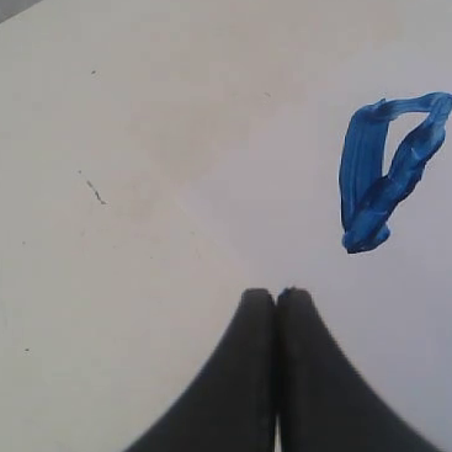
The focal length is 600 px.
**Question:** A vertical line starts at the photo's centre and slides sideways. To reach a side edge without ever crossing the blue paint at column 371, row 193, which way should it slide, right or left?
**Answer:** Left.

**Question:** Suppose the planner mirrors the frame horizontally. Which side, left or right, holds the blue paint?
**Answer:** Left.

